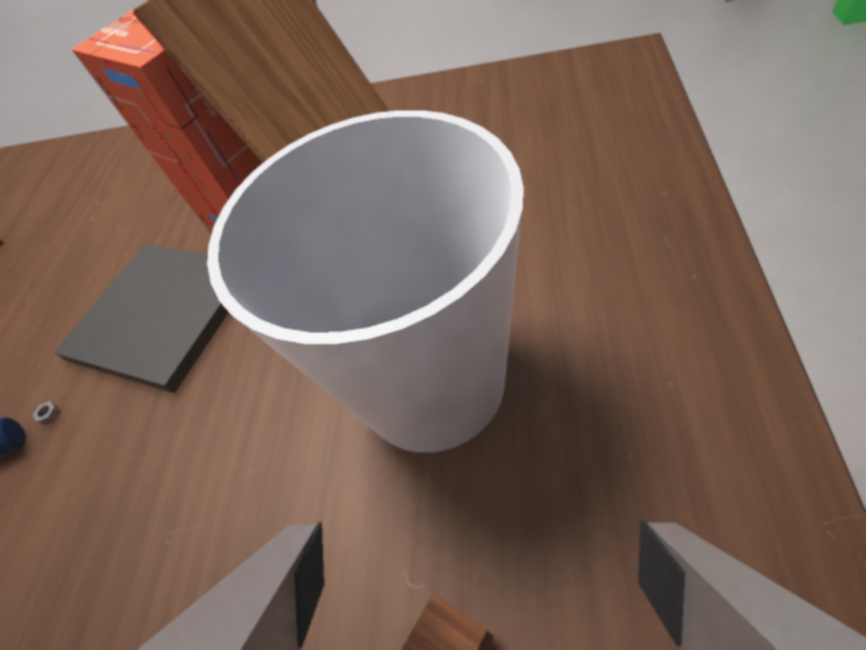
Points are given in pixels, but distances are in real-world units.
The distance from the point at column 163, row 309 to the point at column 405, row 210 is 161 millimetres.
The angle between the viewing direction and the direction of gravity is 37°.
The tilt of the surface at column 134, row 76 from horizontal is 90°.
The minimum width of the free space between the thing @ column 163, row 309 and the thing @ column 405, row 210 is 90 millimetres.
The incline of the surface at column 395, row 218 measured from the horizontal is 82°.
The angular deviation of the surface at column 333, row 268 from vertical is 8°.
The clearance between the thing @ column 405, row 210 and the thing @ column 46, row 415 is 157 millimetres.
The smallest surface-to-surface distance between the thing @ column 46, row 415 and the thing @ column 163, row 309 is 23 millimetres.
